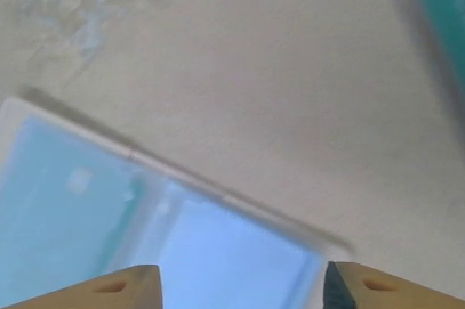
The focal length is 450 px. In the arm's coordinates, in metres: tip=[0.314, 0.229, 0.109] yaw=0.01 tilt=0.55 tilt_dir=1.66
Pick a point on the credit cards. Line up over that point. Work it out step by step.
Credit cards: pixel (53, 217)
Going straight down, the gripper lands at: (259, 221)
Error right in the picture ≈ -0.090 m
Error up in the picture ≈ 0.001 m
Picture right, in the arm's axes = (cos(yaw), sin(yaw)) = (cos(0.01), sin(0.01)) = (1.000, 0.010)
Picture up, in the arm's axes = (-sin(yaw), cos(yaw)) = (-0.010, 1.000)
Move = error right · picture right + error up · picture up = -0.090 · (1.000, 0.010) + 0.001 · (-0.010, 1.000) = (-0.090, 0.000) m
New position = tip + move = (0.314, 0.229) + (-0.090, 0.000) = (0.224, 0.229) m
Distance to move = √((-0.090)² + 0.000²) = 0.090 m
Lined up to begin with (within 0.02 m)? 0.090 ≥ 0.02, so no
